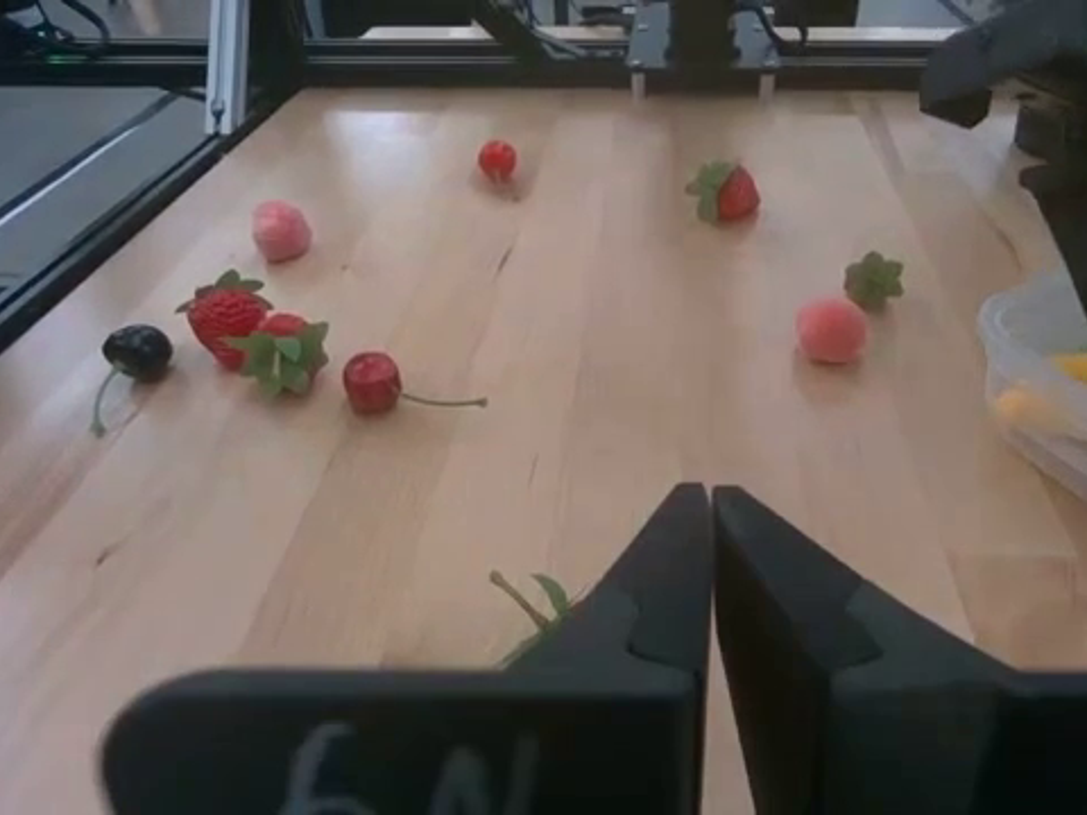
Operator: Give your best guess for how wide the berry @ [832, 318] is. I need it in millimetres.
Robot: 31 millimetres
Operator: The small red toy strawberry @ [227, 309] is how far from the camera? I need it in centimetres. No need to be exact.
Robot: 33 centimetres
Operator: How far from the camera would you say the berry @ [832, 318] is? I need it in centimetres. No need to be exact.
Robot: 33 centimetres
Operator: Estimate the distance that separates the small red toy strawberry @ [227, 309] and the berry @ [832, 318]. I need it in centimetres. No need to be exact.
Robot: 28 centimetres
